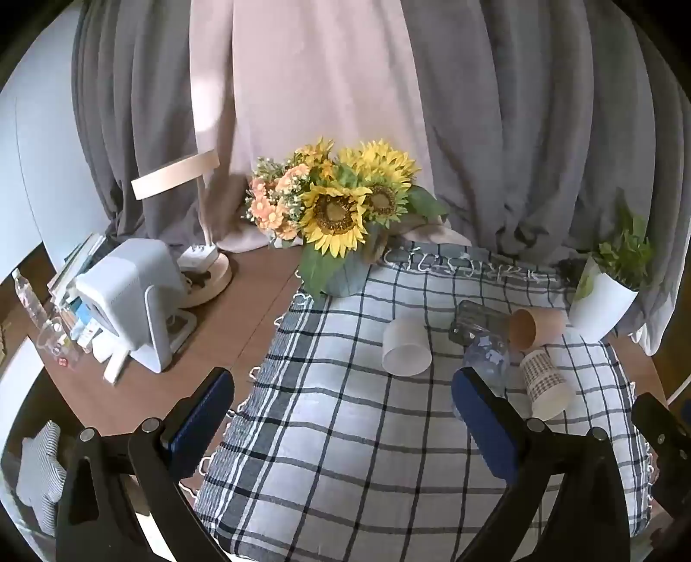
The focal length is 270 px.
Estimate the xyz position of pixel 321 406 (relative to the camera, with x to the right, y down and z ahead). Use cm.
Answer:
(-2.8, 14.9, 32.7)

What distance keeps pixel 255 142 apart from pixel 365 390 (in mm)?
497

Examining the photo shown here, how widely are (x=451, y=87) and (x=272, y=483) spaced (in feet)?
2.136

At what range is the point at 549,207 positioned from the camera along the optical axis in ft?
1.246

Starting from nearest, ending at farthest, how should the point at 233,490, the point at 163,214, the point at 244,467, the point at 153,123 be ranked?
the point at 233,490, the point at 244,467, the point at 153,123, the point at 163,214

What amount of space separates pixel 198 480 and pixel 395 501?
0.790 feet

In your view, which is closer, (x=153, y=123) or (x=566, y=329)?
(x=566, y=329)

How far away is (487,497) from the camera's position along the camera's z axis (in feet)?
0.686

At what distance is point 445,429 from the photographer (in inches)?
11.44

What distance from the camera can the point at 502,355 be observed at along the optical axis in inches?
11.68

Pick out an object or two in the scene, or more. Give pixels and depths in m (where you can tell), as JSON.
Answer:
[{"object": "white potted plant", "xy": [605, 303]}, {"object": "pink-tan cup", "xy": [538, 327], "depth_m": 0.333}, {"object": "clear bluish glass", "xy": [486, 357]}, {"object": "white appliance", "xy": [130, 303], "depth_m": 0.282}, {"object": "sunflower vase", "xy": [341, 242], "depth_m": 0.334}, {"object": "dark grey square glass", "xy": [473, 322]}]

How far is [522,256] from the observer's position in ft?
1.678

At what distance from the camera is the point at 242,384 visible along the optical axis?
35.6 centimetres

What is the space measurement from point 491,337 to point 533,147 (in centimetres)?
38.1

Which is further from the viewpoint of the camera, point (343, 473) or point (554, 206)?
point (554, 206)

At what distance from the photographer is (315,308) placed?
0.474 m

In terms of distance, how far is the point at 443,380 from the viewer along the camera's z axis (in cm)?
34.9

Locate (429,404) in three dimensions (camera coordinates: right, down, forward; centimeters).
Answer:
(11.6, 14.9, 32.1)
